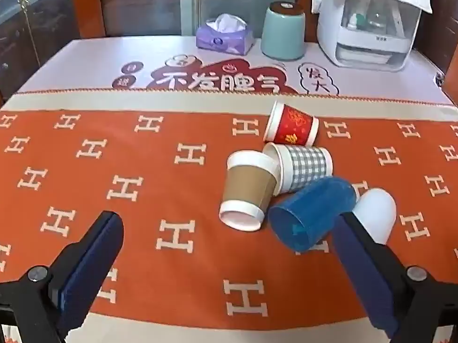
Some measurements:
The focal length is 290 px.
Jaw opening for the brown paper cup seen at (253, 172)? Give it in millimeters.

61 mm

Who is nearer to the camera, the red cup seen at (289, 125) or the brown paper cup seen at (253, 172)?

the brown paper cup

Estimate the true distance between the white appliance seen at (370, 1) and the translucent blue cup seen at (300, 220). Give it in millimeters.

602 mm

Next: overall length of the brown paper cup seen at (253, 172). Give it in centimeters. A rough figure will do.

11 cm

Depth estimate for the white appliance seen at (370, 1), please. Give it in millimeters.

616 mm

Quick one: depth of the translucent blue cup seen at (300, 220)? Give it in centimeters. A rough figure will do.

31 cm

